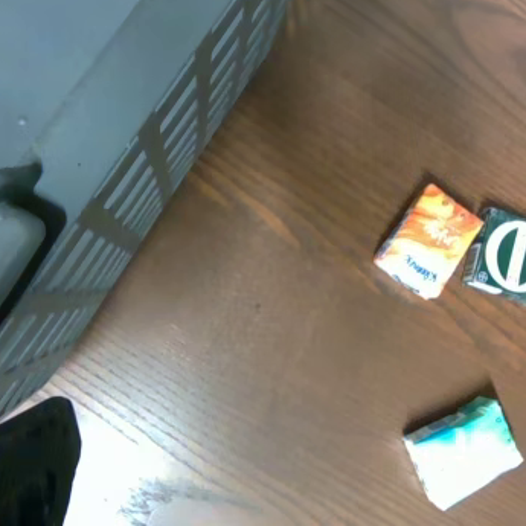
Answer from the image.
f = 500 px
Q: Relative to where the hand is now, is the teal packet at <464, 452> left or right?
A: right
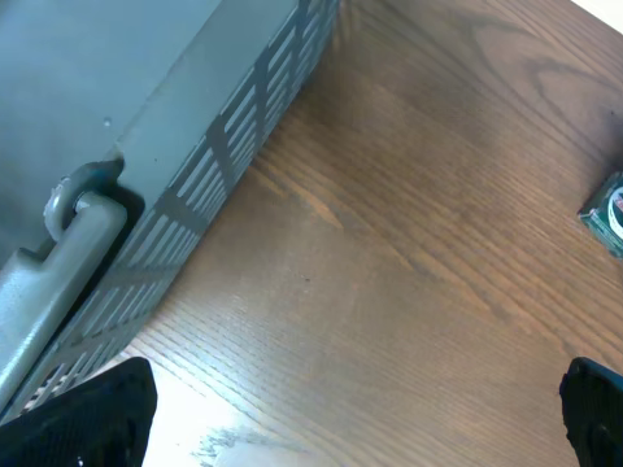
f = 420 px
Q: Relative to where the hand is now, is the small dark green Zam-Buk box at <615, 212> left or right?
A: right
